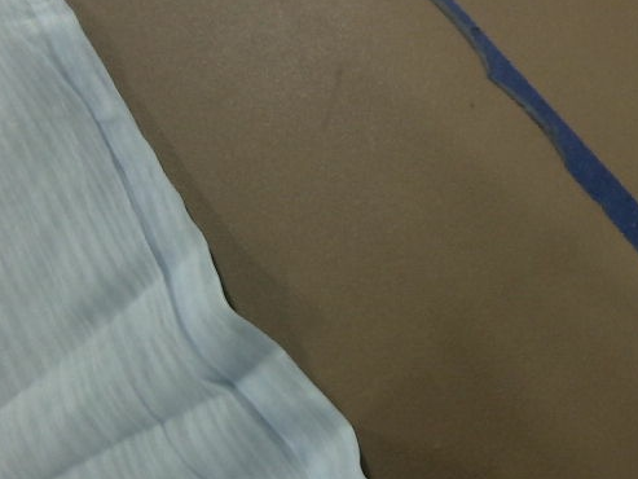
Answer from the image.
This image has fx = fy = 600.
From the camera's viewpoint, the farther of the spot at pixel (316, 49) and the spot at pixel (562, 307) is the spot at pixel (316, 49).
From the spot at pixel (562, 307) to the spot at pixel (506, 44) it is 9 centimeters.
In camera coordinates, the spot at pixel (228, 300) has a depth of 20 centimeters.
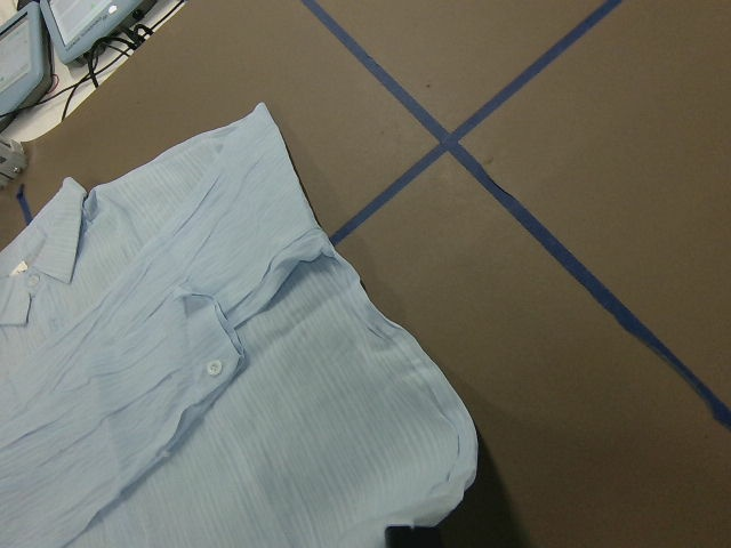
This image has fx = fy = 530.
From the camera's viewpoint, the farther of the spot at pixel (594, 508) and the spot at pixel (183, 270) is the spot at pixel (183, 270).
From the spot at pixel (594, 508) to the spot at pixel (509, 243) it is 17 centimeters.
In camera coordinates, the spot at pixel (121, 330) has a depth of 49 centimeters.
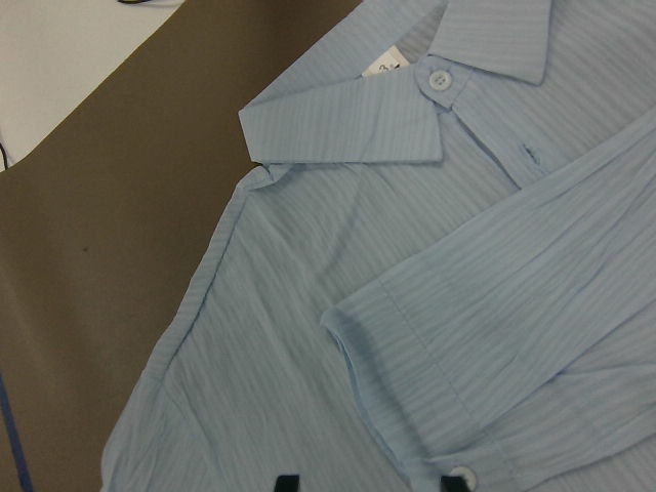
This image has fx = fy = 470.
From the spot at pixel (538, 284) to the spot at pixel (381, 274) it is 8 centimeters.
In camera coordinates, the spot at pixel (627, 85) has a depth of 23 centimeters.
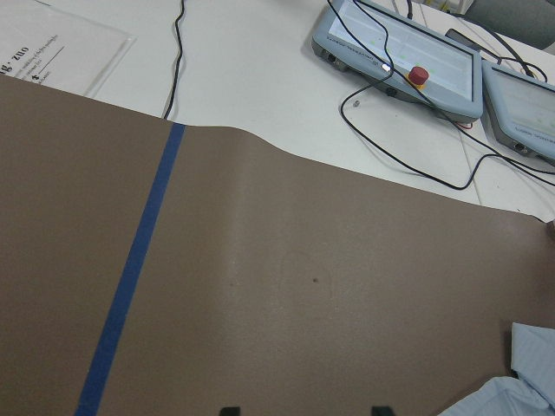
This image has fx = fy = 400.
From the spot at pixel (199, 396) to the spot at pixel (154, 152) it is 18 centimeters.
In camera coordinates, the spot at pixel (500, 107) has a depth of 68 centimeters.
